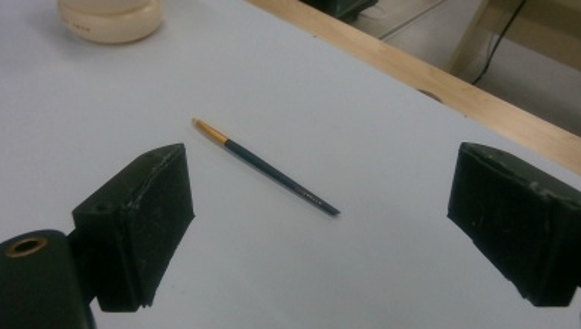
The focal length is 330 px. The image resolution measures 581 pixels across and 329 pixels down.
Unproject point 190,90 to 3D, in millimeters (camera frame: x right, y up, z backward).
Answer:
(-96, 72, -318)

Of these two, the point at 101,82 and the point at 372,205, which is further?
the point at 101,82

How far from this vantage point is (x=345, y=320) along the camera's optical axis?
0.19 meters

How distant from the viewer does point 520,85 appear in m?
1.73

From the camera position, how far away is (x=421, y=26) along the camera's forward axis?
2108mm

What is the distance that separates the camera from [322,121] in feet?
1.01

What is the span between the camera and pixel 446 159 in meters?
0.29

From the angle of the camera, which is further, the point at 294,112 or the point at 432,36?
the point at 432,36

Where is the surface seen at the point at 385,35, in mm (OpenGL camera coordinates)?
(580, 789, -1980)

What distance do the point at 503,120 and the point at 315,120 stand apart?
235 millimetres

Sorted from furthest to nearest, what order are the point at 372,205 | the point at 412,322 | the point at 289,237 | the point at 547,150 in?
the point at 547,150, the point at 372,205, the point at 289,237, the point at 412,322

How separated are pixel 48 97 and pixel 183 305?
23.0 centimetres

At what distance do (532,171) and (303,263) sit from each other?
159 mm

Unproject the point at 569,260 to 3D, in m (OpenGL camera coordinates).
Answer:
(0.060, -0.021, -0.068)

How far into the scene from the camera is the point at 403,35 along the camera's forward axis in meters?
2.00

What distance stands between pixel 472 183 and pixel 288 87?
0.27m

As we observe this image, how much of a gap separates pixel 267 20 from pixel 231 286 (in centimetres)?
34.6

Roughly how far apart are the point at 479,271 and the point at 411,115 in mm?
162

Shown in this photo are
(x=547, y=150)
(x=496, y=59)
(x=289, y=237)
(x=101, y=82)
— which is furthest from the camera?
(x=496, y=59)

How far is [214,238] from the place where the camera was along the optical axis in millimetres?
220

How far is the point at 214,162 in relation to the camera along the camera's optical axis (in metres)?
0.26

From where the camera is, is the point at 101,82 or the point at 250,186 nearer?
the point at 250,186

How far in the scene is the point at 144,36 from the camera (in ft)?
1.18
